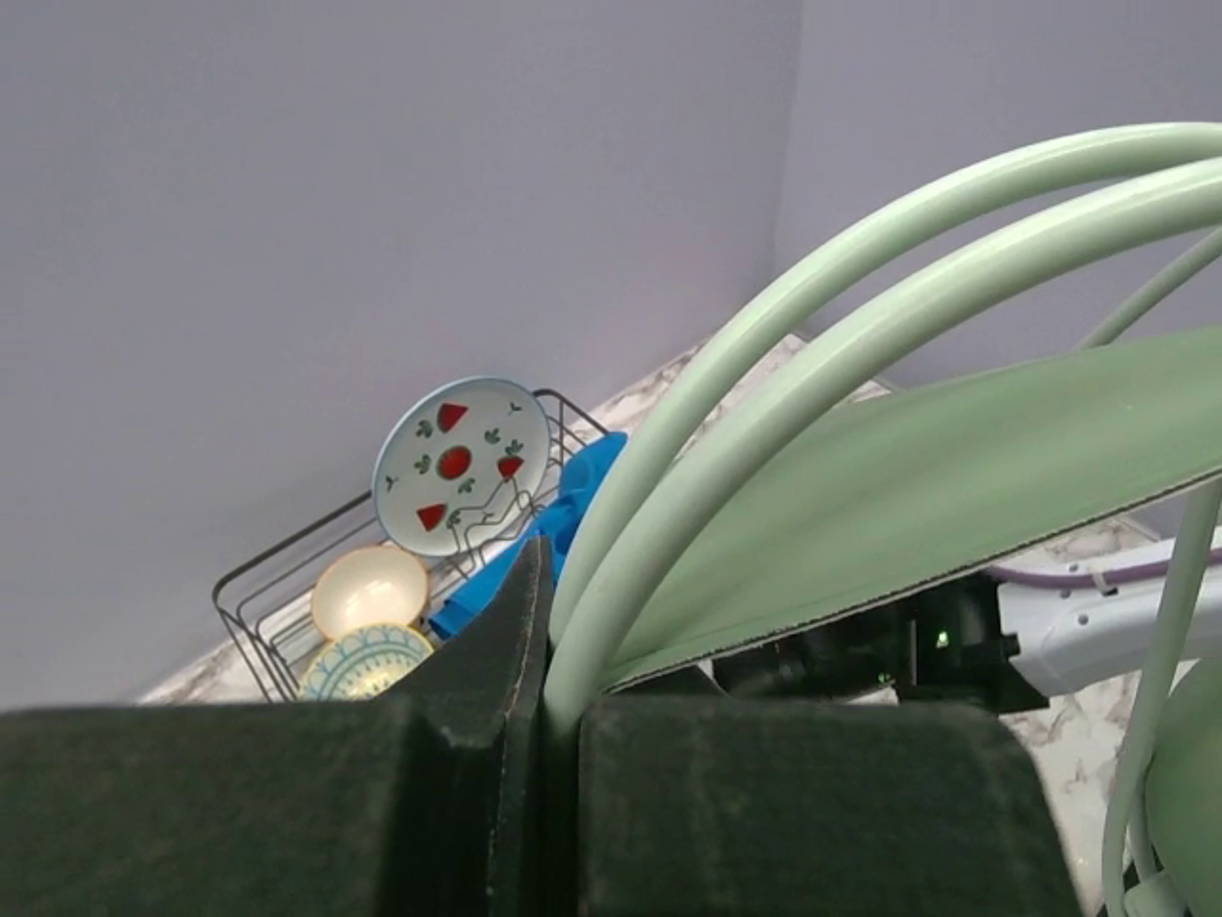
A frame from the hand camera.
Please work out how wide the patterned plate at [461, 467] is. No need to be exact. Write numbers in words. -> twenty centimetres
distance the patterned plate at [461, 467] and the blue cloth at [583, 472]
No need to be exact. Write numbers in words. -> thirteen centimetres
